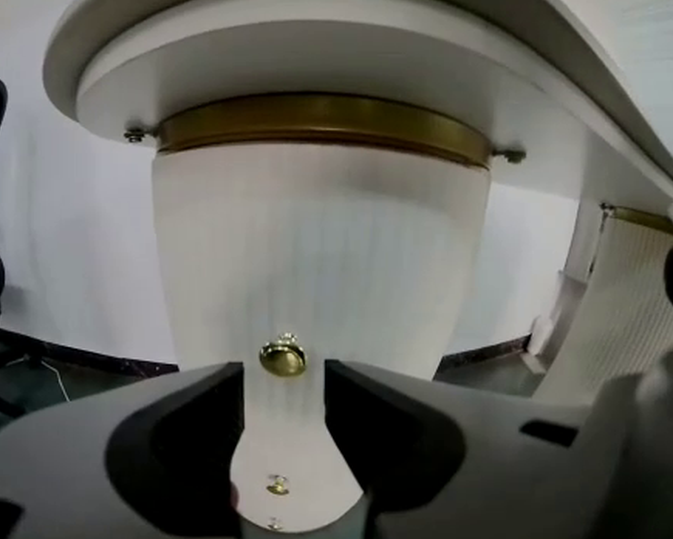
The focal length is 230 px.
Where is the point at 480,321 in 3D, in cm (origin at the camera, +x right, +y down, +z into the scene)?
(54.5, 19.7, 84.4)

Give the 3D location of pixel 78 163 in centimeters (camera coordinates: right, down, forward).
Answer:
(-64.1, -26.7, 32.7)

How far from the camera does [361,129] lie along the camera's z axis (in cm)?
9.7

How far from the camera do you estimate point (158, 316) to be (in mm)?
522

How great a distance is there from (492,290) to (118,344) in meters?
1.276

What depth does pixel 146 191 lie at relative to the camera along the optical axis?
0.410 meters

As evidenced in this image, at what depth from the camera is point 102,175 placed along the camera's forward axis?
1.195 feet

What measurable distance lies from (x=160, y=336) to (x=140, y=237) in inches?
11.87

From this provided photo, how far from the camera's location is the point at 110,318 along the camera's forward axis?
48.6 cm

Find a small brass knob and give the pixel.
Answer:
(283, 358)

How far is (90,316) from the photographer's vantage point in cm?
46.6

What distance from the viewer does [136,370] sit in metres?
0.567

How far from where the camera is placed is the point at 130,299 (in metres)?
0.486
